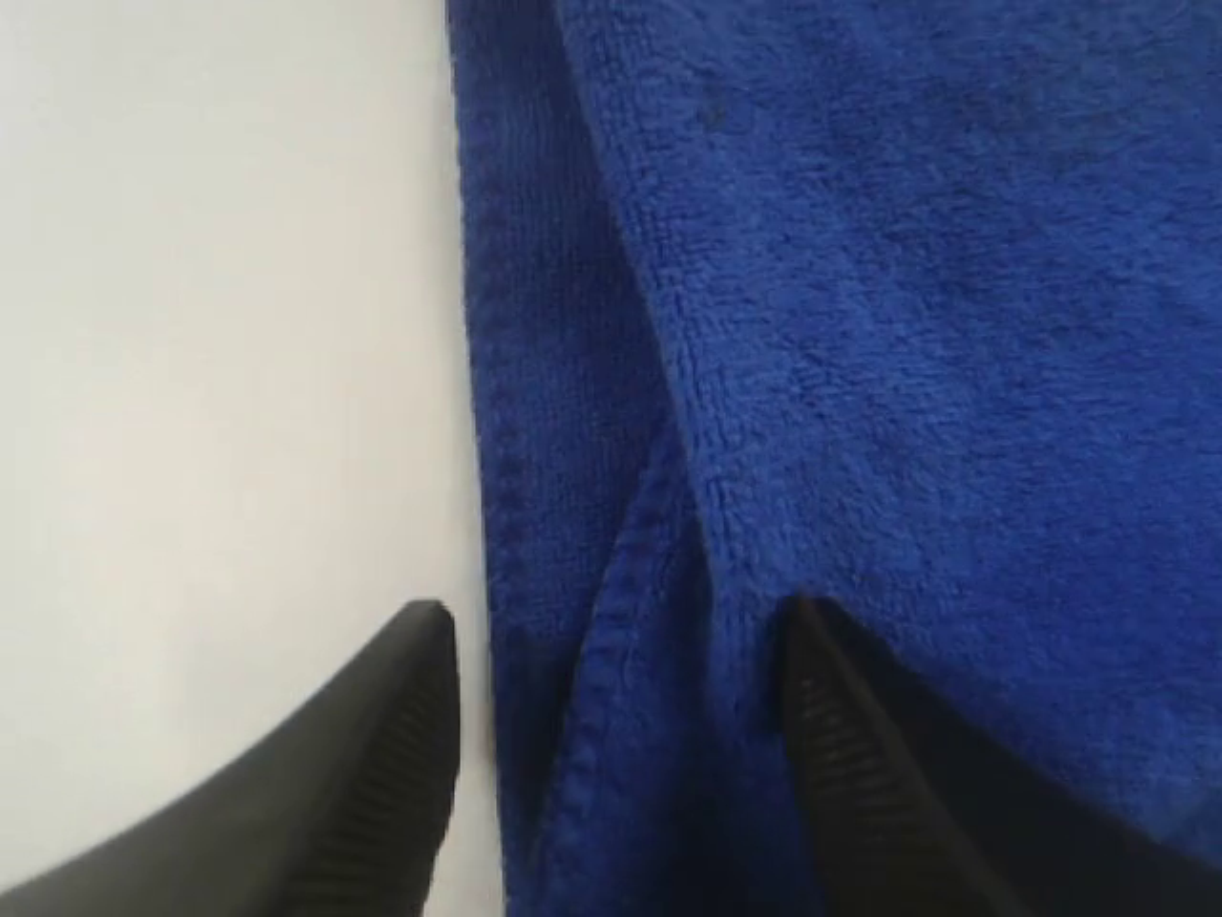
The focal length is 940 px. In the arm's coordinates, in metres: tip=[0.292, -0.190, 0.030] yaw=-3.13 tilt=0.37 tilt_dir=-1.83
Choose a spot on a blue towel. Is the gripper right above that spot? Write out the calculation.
Blue towel: at (846, 281)
Going straight down, the gripper lands at: (620, 666)
Offset right in the picture ≈ 0.031 m
Offset up in the picture ≈ 0.051 m
Picture right, in the arm's axes = (cos(yaw), sin(yaw)) = (cos(-3.13), sin(-3.13)) = (-1.000, -0.012)
Picture up, in the arm's axes = (-sin(yaw), cos(yaw)) = (0.012, -1.000)
Move = offset right · picture right + offset up · picture up = 0.031 · (-1.000, -0.012) + 0.051 · (0.012, -1.000) = (-0.030, -0.051) m
Goal = tip + move = (0.292, -0.190) + (-0.030, -0.051) = (0.262, -0.241) m
Distance to move = √((-0.030)² + (-0.051)²) = 0.059 m
Lined up (within 0.02 m)? 0.059 ≥ 0.02, so no
